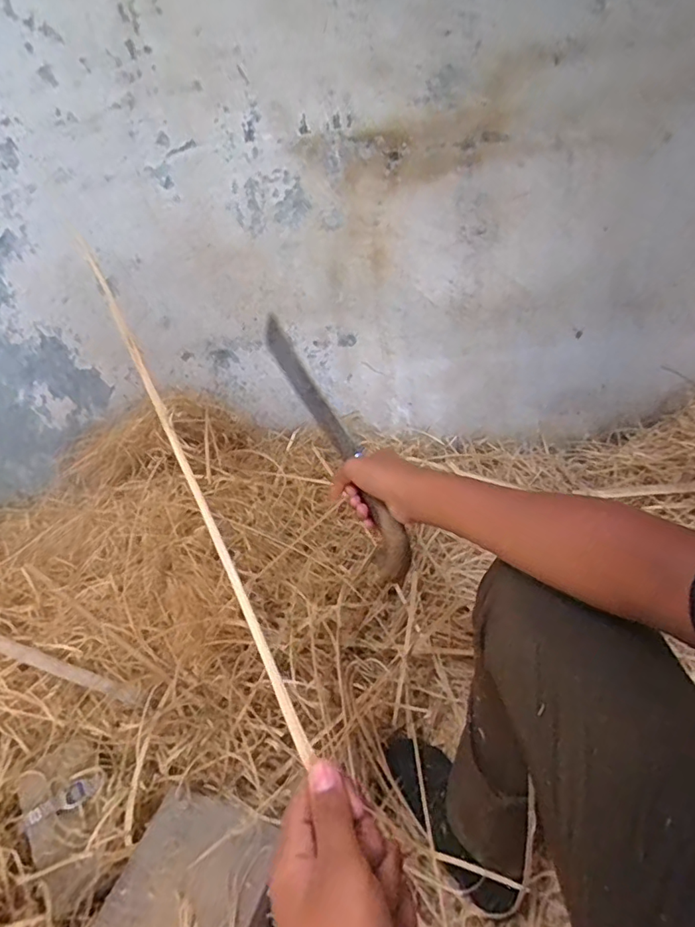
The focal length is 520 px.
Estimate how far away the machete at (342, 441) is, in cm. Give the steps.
Endpoints: (272, 314), (406, 576)
Physical size ≈ 35.4 cm
Size in pixels = √((406 − 272)² + (576 − 314)²) = 294 px
Distance = focal length × physical size / size in pixels = 520 × 35.4 / 294 = 62.6 cm
